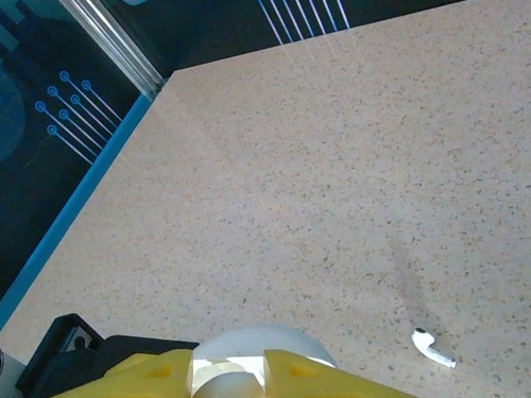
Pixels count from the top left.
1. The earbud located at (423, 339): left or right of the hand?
right
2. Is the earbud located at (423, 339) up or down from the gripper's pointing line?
down
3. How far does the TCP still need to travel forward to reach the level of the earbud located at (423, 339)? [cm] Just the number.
14.7
